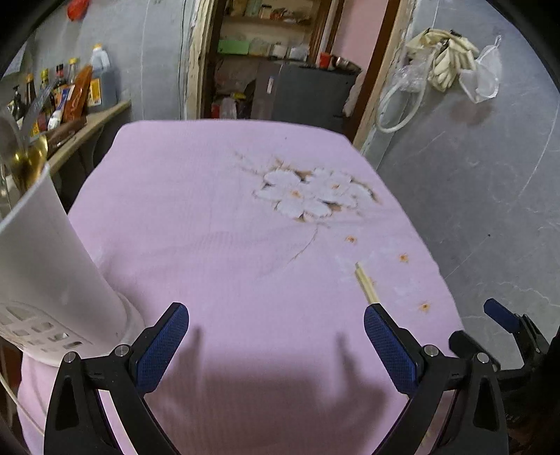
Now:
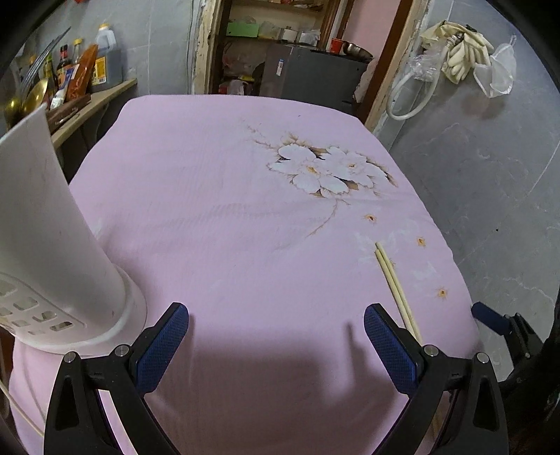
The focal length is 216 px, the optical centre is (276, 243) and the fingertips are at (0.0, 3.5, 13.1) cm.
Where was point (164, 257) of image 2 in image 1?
[160, 282]
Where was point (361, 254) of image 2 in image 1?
[341, 275]
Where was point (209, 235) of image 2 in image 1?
[200, 262]
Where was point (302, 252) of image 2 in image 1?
[284, 276]
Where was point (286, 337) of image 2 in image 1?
[276, 351]
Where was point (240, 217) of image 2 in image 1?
[227, 244]
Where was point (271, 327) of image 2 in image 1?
[260, 343]
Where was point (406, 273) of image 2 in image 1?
[387, 289]
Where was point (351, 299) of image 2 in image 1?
[333, 316]
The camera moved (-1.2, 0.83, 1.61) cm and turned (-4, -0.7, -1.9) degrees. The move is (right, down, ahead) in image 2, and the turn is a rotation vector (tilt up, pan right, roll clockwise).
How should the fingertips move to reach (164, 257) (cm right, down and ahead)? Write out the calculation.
Same point in image 1: (160, 282)
Lens distortion: too large to triangulate
Depth by eye ≈ 14.4 cm
Right of the camera ≈ -8.3 cm
Down from the camera ≈ 1.0 cm
Offset = (right, down, depth) − fingertips = (-8.3, 1.0, 14.4) − (0.0, 3.5, 13.1) = (-8.3, -2.5, 1.3) cm
Would the fingertips close on that exact spot? no
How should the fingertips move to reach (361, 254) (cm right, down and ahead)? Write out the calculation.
Same point in image 1: (341, 275)
Lens distortion: too large to triangulate
Depth by eye ≈ 17.8 cm
Right of the camera ≈ 7.3 cm
Down from the camera ≈ 0.9 cm
Offset = (right, down, depth) − fingertips = (7.3, 0.9, 17.8) − (0.0, 3.5, 13.1) = (7.3, -2.6, 4.7) cm
Would the fingertips close on that exact spot? no
